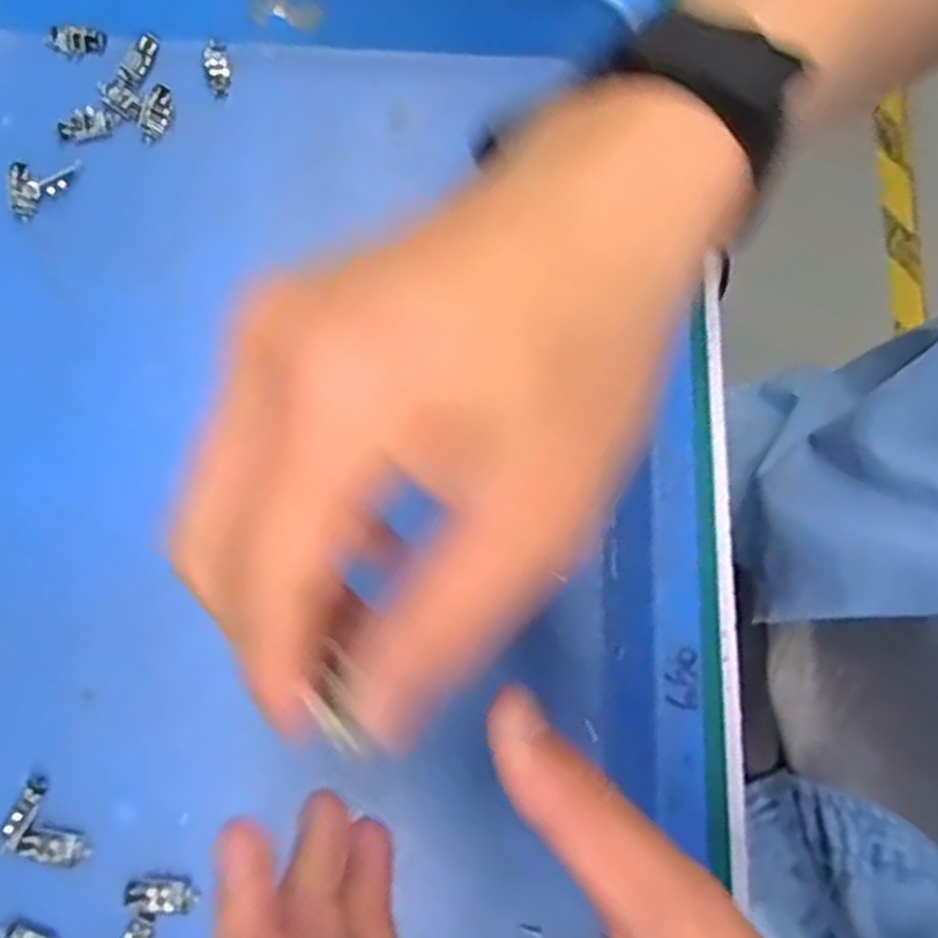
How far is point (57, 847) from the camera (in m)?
0.30
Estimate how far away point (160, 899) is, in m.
0.30
